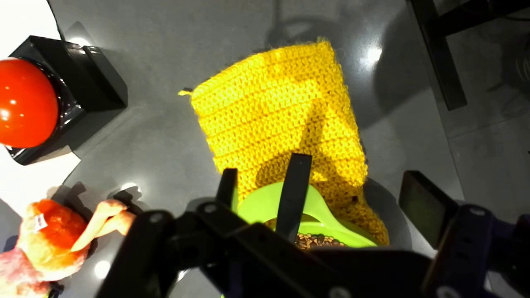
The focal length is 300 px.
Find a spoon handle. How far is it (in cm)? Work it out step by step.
Location: (295, 195)
Opposite edges: (280, 194), (305, 200)
Apparent span = sqrt((305 - 280)**2 + (200 - 194)**2) = 26 px
Physical span ~ 2.1 cm
Distance from the camera = focal length * physical span / apparent span = 300 * 2.1 / 26 = 24.2 cm
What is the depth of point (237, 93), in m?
0.330
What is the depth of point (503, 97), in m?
1.149
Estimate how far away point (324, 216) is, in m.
0.272
